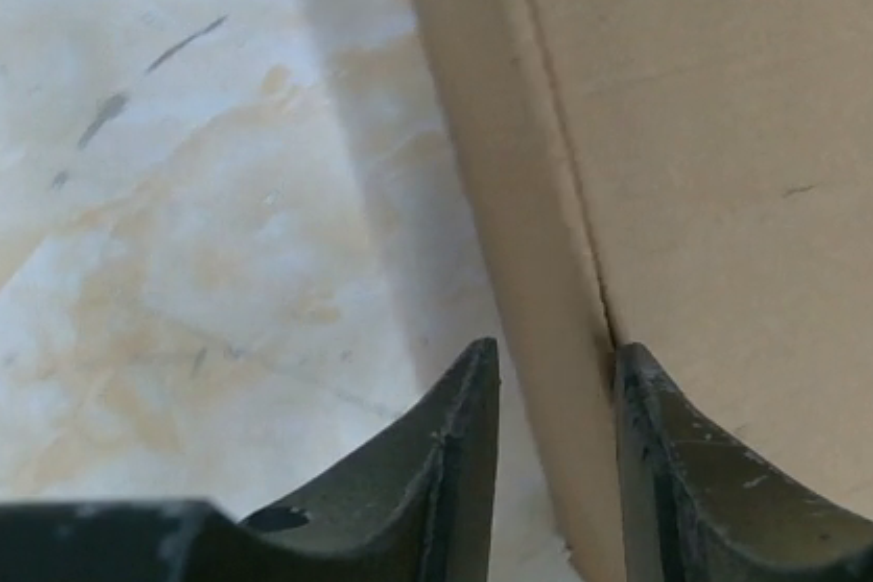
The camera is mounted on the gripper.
Q: For the next grasp on the cardboard near (826,57), shift left or shift right?
A: Right.
